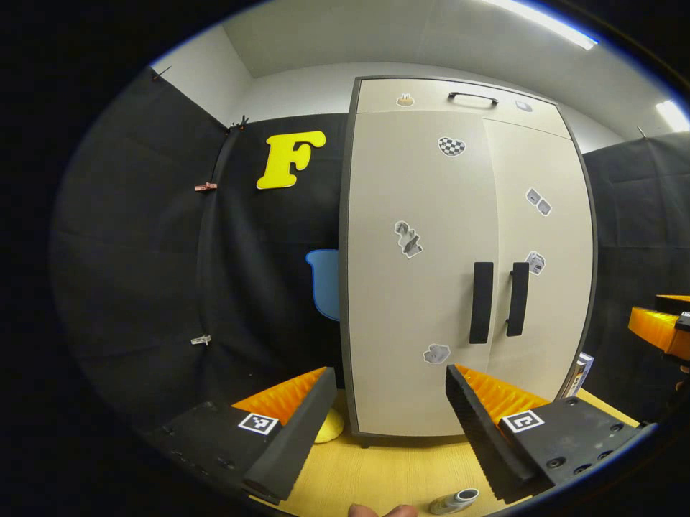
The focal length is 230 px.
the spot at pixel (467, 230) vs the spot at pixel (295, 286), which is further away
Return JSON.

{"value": "spot at pixel (295, 286)"}

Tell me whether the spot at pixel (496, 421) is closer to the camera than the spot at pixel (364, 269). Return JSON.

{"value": true}

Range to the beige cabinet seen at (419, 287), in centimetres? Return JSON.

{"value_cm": 33.1}

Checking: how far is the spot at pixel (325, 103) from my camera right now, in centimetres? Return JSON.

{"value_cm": 83.0}

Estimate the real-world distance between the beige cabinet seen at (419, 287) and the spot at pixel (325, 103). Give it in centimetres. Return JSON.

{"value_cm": 101.7}

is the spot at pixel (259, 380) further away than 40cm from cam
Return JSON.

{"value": true}

